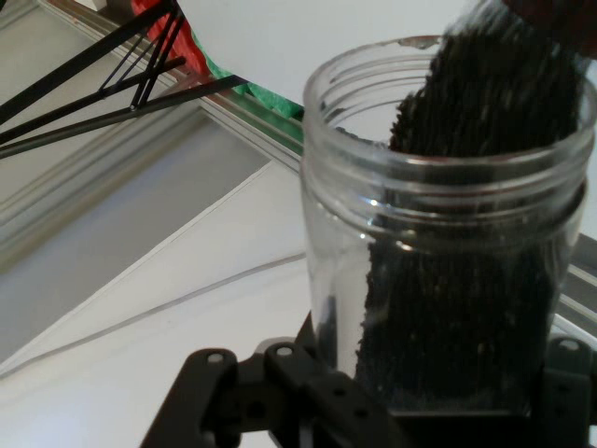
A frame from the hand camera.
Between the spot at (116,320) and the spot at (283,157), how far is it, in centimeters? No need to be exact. 34 centimeters
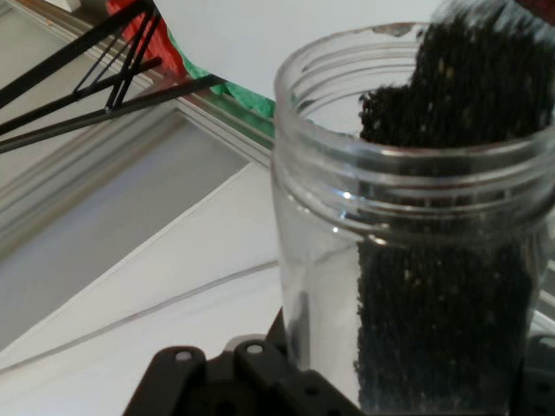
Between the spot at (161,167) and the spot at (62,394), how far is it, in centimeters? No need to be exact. 43 centimeters
